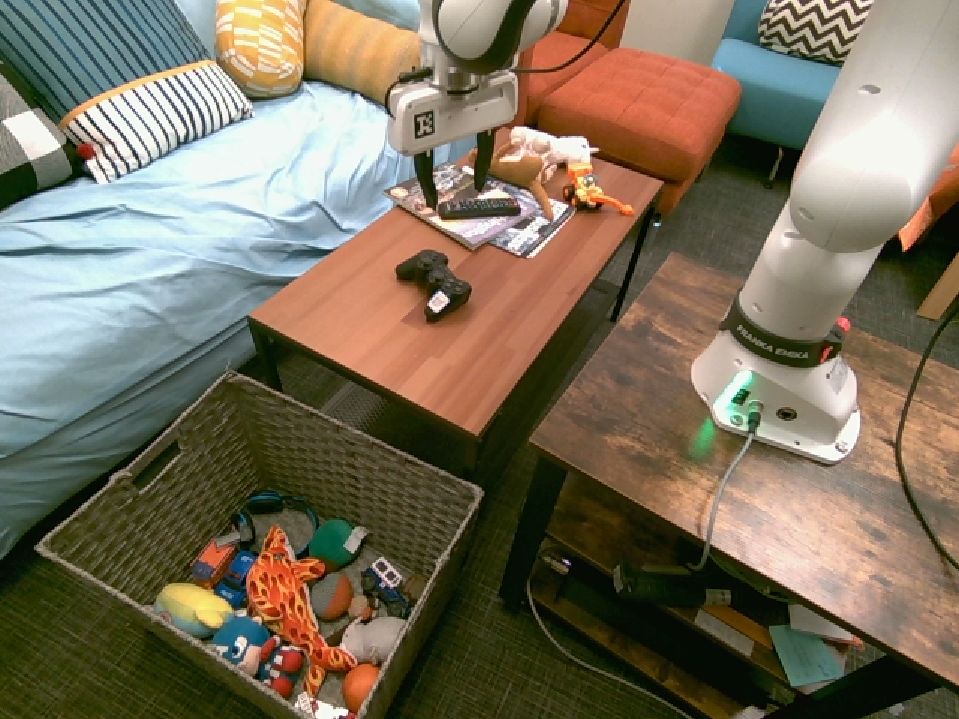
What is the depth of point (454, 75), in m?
0.713
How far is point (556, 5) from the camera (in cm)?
63.3
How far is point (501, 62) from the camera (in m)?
0.596
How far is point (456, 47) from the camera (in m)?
0.589
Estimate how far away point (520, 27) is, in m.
0.575
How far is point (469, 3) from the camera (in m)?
0.559
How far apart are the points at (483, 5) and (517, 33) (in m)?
0.042
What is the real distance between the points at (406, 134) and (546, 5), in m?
0.219
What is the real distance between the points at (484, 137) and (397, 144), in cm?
14.6
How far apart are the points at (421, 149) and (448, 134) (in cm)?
4.5
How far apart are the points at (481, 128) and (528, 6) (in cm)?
26.1
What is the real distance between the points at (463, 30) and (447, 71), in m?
0.141
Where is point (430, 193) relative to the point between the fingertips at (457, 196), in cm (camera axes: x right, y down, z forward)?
-3.6, 0.8, -4.6
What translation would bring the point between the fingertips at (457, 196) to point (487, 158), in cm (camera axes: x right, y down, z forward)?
4.4, -5.1, -1.9
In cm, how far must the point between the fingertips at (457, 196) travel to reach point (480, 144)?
8.1
